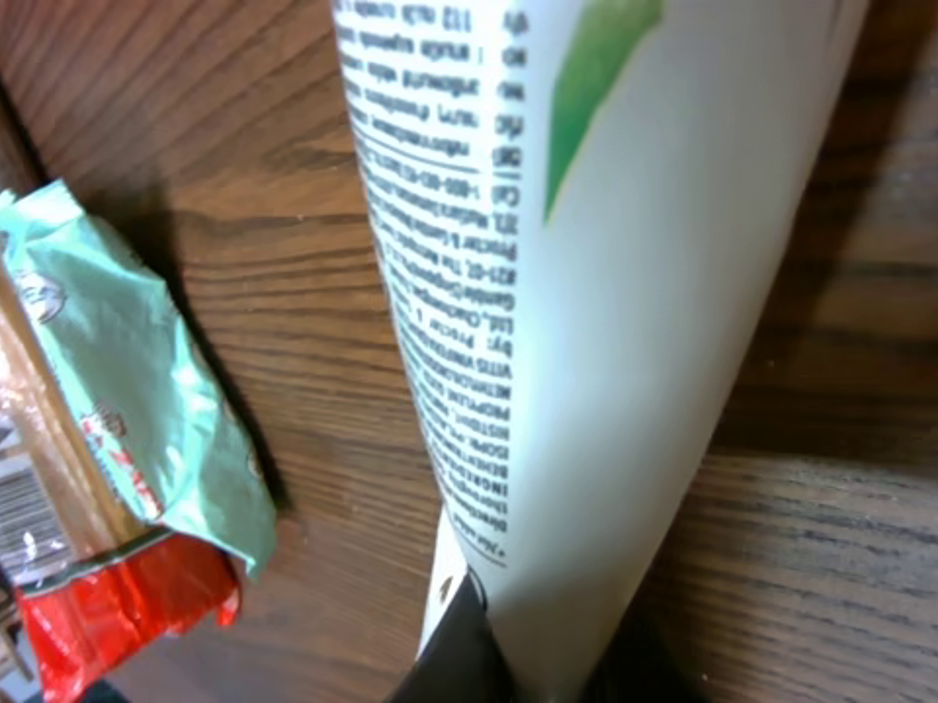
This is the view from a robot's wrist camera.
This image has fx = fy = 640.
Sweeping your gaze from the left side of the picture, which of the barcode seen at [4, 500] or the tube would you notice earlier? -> the barcode
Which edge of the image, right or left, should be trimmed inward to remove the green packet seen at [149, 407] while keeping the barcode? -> right
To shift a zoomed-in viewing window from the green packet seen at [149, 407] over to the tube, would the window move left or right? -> right
